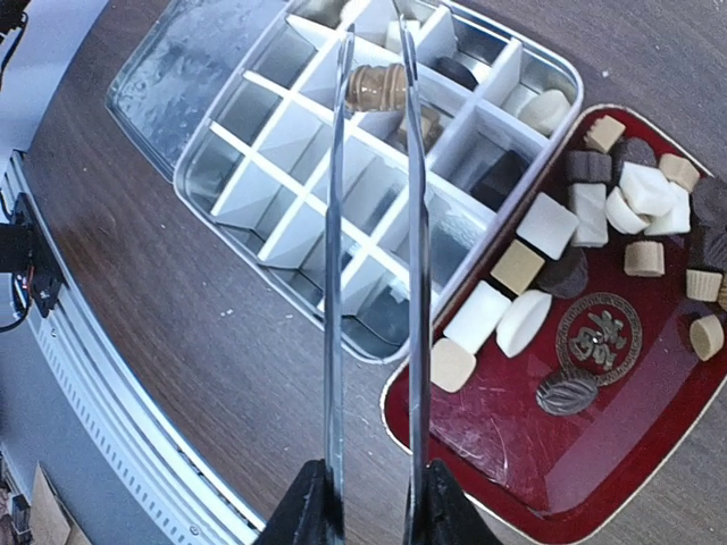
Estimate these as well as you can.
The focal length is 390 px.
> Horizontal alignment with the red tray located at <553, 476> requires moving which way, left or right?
The answer is right.
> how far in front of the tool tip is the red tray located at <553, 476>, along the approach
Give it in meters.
0.07 m or so.
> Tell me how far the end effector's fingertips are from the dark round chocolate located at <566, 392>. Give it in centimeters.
About 14 cm straight-line.
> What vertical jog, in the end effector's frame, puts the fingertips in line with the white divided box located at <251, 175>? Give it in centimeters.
The gripper should go 5 cm up.
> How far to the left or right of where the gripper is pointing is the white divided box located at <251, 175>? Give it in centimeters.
Around 7 cm left.
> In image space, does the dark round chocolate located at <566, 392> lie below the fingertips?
No.
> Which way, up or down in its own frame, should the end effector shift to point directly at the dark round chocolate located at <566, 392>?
It's down.
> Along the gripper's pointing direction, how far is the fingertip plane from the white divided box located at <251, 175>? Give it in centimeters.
16 cm.
